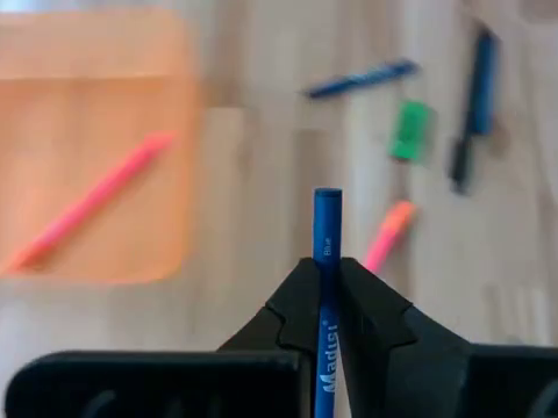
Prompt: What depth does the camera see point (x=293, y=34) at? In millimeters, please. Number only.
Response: 324

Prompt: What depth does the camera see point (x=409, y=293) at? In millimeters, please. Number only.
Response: 259

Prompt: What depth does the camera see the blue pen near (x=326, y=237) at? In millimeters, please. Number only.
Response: 102

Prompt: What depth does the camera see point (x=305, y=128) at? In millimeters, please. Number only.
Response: 301

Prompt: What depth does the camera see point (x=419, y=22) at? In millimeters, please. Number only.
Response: 311

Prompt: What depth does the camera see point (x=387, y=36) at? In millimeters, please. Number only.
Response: 312

